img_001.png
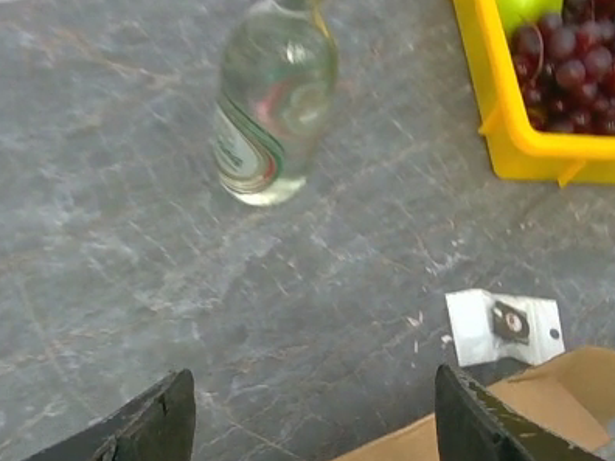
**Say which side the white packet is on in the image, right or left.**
Right

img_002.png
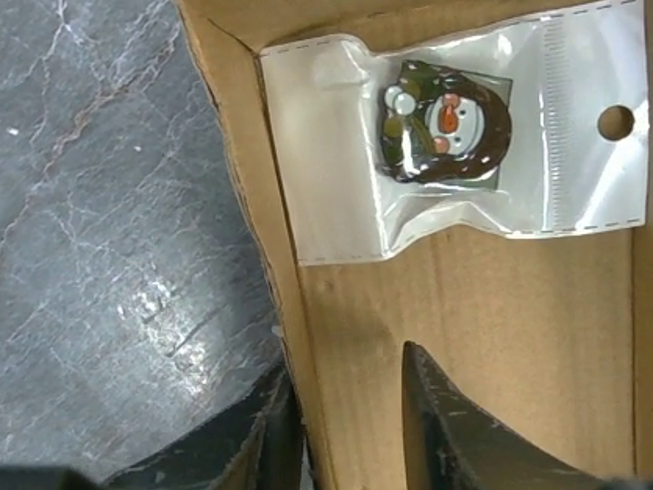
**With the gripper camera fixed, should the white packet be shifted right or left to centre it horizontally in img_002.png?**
Left

